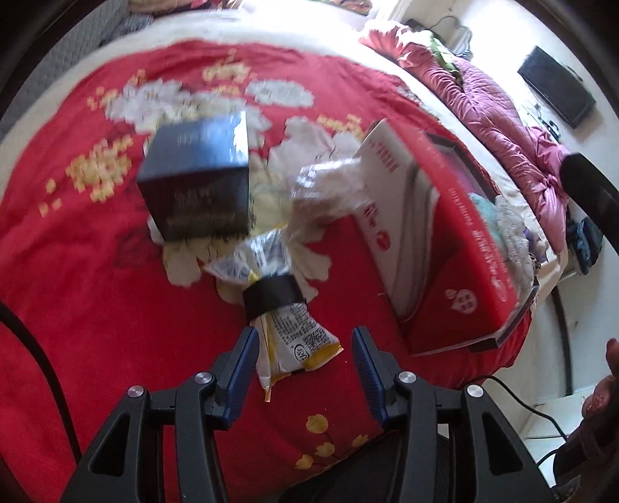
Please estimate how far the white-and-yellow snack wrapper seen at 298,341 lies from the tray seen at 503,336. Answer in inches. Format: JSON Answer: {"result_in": 8.7}
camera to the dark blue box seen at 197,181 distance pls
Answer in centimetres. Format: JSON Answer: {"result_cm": 12.9}
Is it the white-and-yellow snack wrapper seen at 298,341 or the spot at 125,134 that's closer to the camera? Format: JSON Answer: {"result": "white-and-yellow snack wrapper seen at 298,341"}
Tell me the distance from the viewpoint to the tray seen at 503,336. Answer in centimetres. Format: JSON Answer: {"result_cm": 18.2}
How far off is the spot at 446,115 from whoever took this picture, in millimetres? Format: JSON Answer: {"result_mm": 531}
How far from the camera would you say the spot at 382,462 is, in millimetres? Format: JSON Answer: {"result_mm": 145}
